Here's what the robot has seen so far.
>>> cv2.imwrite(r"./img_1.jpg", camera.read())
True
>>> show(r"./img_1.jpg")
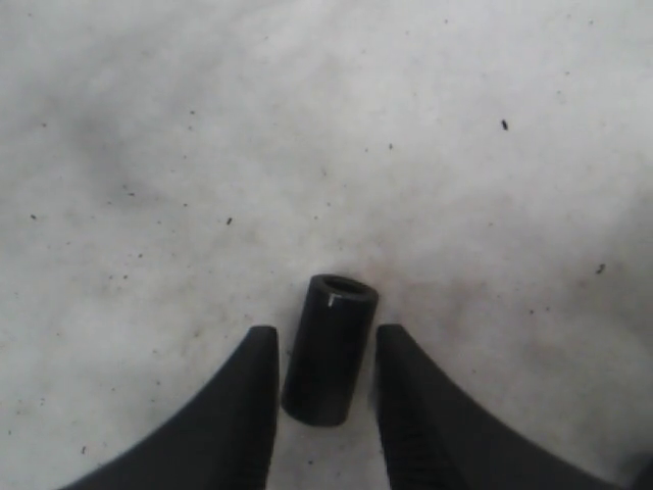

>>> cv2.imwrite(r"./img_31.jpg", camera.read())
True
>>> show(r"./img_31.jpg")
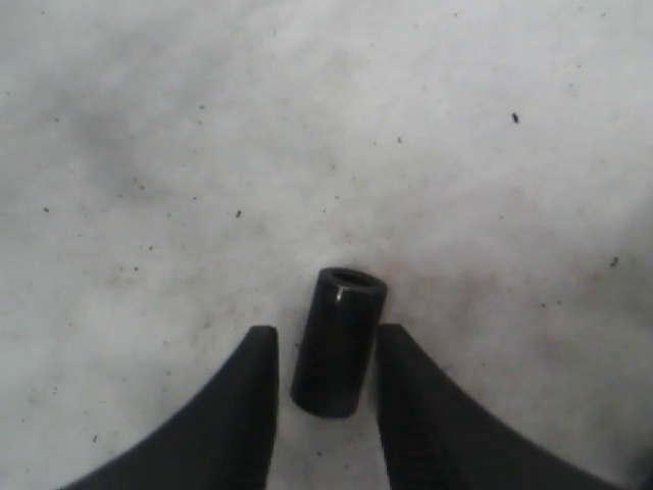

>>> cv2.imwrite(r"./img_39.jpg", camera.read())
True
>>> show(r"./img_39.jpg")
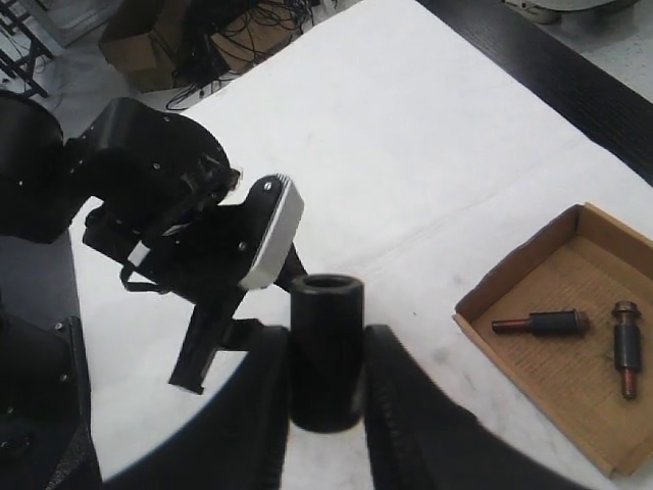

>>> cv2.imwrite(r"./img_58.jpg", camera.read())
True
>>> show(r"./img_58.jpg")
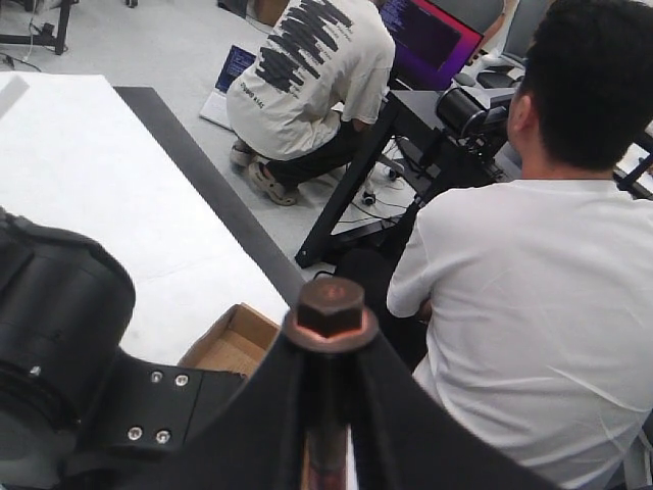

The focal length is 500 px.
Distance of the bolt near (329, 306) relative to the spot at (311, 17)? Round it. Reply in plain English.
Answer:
Taking depth into account, the spot at (311, 17) and the bolt near (329, 306) are 168 cm apart.
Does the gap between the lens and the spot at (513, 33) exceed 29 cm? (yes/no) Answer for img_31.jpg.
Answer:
No.
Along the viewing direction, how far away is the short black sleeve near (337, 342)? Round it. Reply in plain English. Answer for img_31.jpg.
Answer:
Looking through the camera, the short black sleeve near (337, 342) is about 12 cm away.
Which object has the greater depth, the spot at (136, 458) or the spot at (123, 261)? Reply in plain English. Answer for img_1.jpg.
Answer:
Seen from the camera, of the spot at (136, 458) and the spot at (123, 261) the further one is the spot at (123, 261).
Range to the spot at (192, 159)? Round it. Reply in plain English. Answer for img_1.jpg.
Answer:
Along the camera's viewing axis, the spot at (192, 159) is 13 cm out.
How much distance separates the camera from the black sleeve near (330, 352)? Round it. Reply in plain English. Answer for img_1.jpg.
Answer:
In camera coordinates, the black sleeve near (330, 352) has a depth of 12 cm.
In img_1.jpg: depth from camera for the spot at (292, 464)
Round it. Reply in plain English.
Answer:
The estimated depth of the spot at (292, 464) from the camera is 14 cm.
